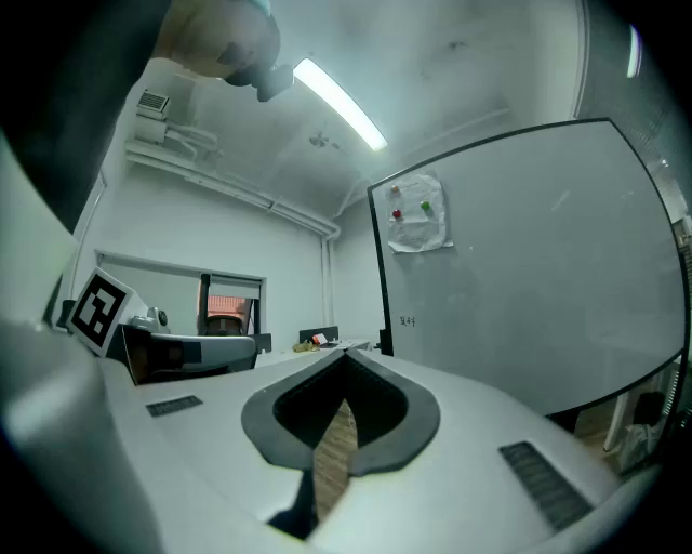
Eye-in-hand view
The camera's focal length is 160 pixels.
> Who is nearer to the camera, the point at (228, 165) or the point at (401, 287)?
The point at (401, 287) is nearer.
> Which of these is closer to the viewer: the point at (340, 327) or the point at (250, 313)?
That would be the point at (250, 313).
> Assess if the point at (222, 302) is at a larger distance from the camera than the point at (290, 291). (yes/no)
No
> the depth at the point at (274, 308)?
2.24 m, roughly.
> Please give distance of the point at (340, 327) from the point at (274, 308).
Around 1.24 m, point to point.
